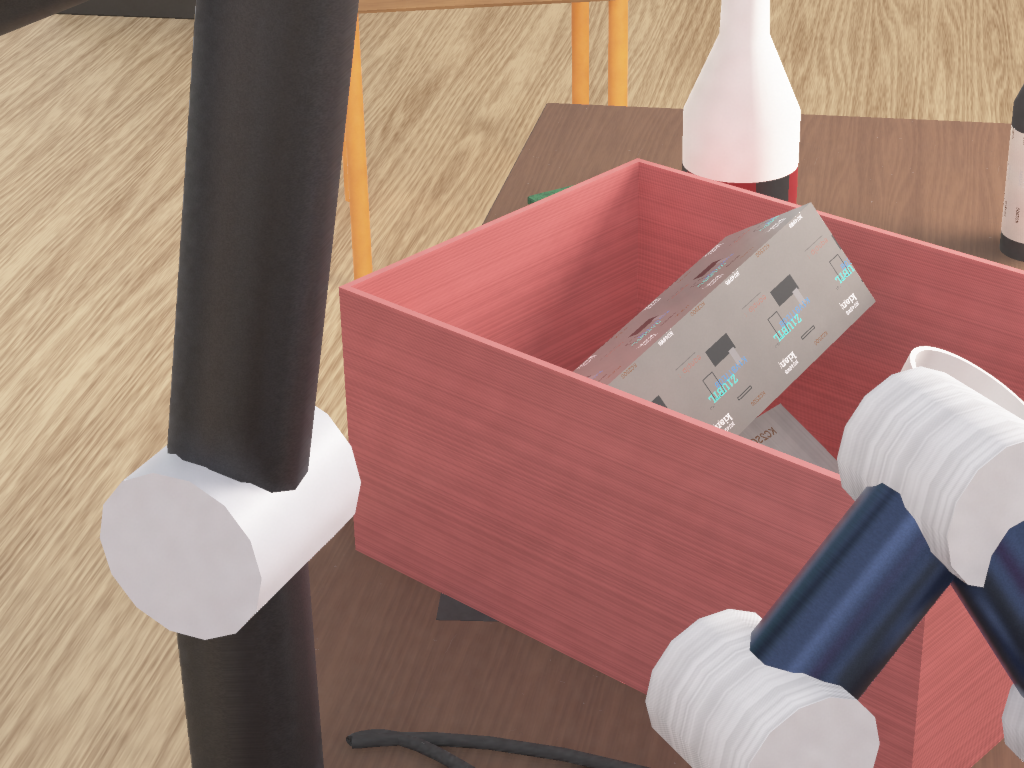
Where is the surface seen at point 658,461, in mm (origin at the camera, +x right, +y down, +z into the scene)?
(72, 38, 987)

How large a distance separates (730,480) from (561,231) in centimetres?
32.1

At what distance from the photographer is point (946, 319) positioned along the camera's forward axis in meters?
1.155

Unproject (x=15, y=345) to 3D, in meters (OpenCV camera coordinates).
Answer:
(-0.705, -0.055, 2.858)

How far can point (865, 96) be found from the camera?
3.739m

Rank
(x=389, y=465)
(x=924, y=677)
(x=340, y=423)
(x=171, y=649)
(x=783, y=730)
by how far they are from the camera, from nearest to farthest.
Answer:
(x=783, y=730), (x=924, y=677), (x=389, y=465), (x=171, y=649), (x=340, y=423)

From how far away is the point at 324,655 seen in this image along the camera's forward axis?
3.586ft

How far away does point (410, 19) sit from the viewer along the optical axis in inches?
166.62

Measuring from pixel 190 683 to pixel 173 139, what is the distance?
2.843 metres

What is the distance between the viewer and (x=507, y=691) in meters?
1.060

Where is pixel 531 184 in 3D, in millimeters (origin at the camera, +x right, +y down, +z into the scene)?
(17, -169, 1709)

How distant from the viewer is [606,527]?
103.0 centimetres

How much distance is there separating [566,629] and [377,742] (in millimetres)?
127

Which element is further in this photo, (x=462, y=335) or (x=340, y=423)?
(x=340, y=423)

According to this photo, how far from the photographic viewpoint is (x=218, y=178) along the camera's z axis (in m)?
0.734

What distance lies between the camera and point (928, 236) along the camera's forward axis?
1592mm

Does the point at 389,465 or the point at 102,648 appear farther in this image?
the point at 102,648

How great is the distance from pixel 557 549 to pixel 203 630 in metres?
0.286

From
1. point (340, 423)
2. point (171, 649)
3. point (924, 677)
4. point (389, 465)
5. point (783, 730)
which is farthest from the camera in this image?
point (340, 423)

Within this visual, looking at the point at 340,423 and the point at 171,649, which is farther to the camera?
the point at 340,423

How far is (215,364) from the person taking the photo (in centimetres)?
77.2

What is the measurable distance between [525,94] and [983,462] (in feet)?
10.341

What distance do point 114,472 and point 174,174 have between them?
1.040 metres
